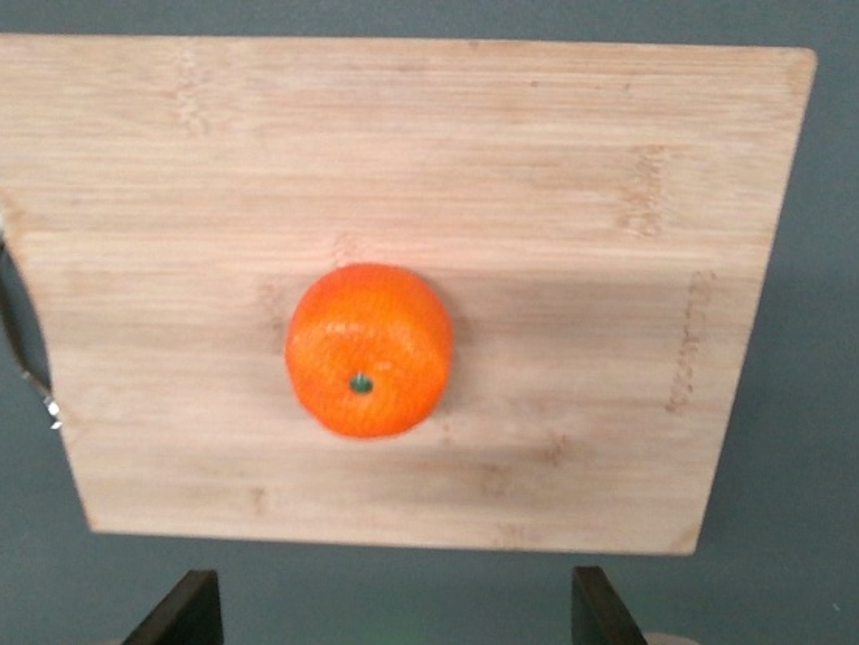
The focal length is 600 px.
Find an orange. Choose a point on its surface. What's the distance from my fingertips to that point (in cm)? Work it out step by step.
Where the fingertips would meet: at (398, 607), depth ~ 16.4 cm
Orange: at (367, 353), depth ~ 21.9 cm
Ahead = object depth - fingertip depth = 21.9 - 16.4 = 5.5 cm
Right of the fingertips ~ -1.5 cm
Down from the fingertips ~ -7.2 cm
Total distance = sqrt(ahead**2 + right**2 + down**2) = sqrt(5.5**2 + (-1.5)**2 + (-7.2)**2) = 9.2 cm
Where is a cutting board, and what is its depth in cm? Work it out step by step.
Location: (581, 193)
Opposite edges: (25, 282), (756, 302)
Size in pixels = sqrt((756 - 25)**2 + (302 - 282)**2) = 731 px
True size ~ 32.6 cm
Depth = focal length * true size / size in pixels = 600 * 32.6 / 731 = 26.8 cm
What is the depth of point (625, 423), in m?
0.29
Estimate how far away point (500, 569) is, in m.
0.34
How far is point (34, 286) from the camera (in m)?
0.27
